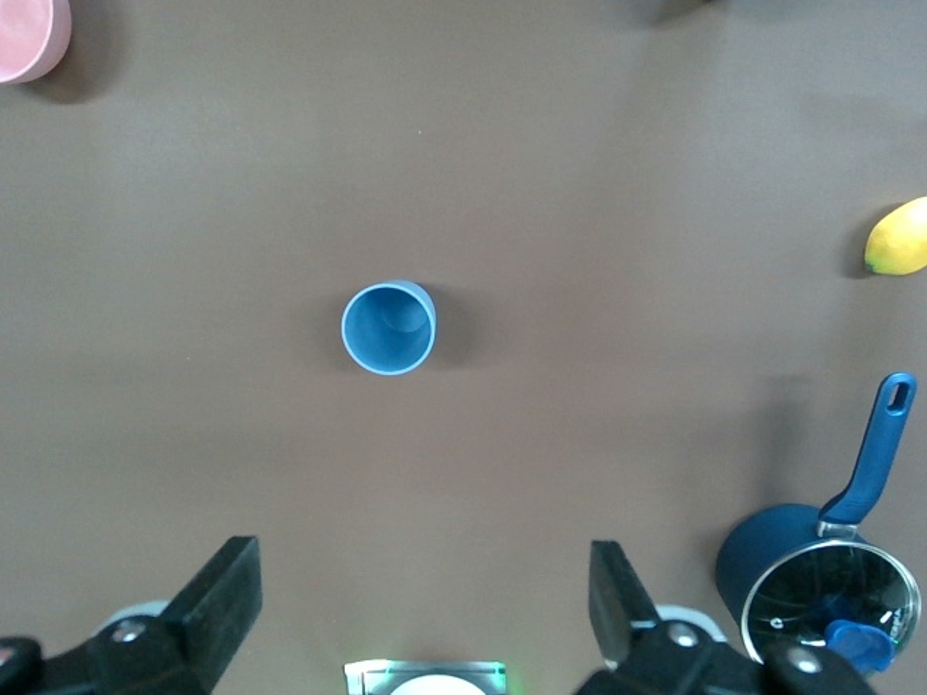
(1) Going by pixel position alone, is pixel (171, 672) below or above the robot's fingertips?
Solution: below
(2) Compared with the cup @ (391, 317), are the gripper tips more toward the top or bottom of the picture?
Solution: bottom
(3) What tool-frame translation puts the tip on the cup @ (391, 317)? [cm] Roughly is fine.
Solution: left: 6 cm, up: 4 cm, forward: 42 cm
